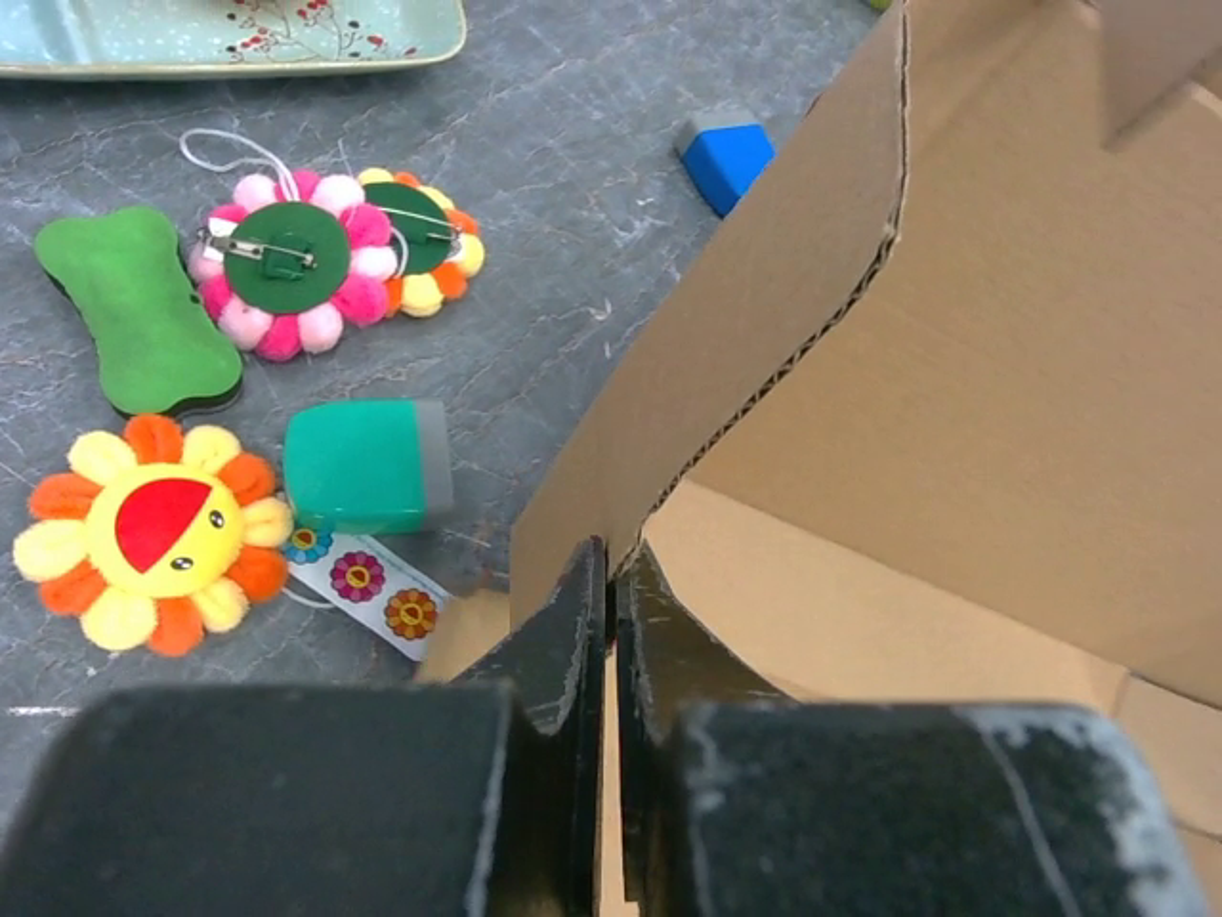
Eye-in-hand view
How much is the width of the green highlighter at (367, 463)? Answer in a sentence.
The estimated width of the green highlighter at (367, 463) is 5.1 cm.

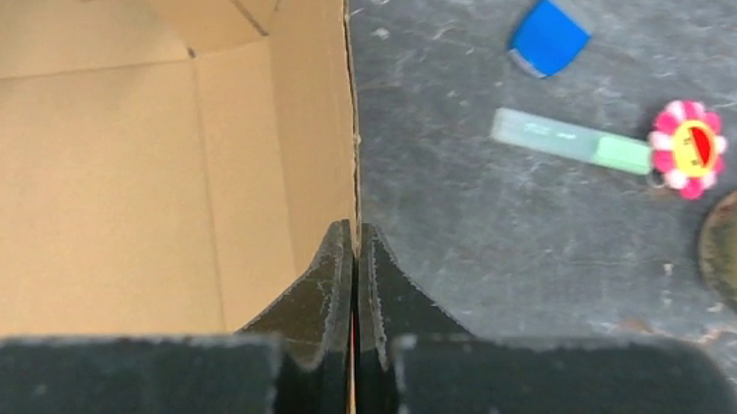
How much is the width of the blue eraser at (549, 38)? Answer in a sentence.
The estimated width of the blue eraser at (549, 38) is 5.4 cm.

